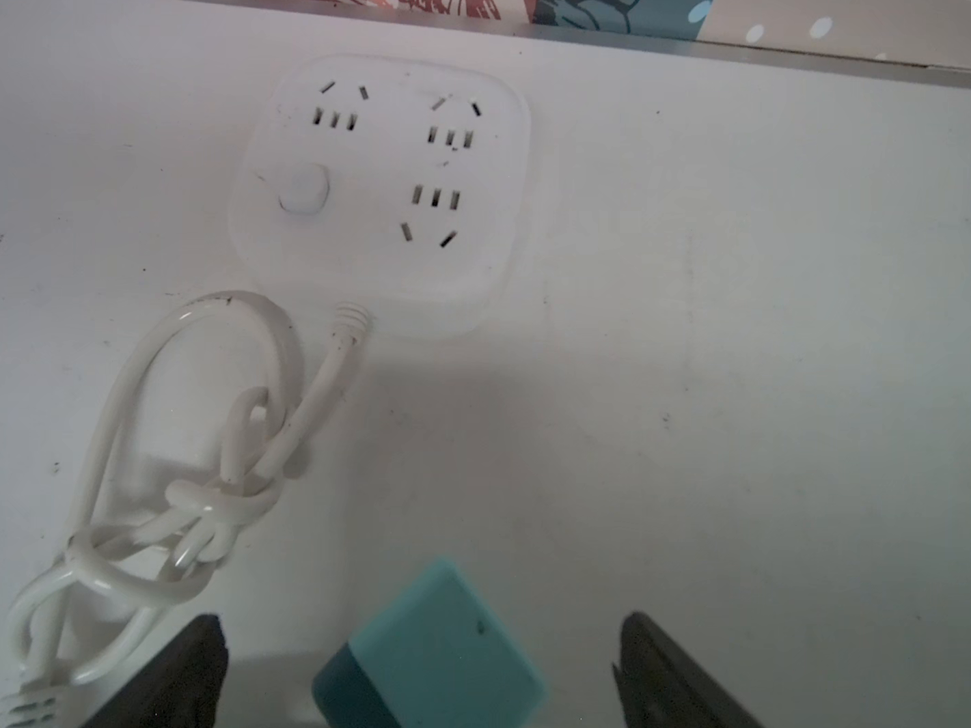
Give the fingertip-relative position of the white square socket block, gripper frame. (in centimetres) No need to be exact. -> Left: 1 centimeter, up: 8 centimeters, forward: 11 centimeters.
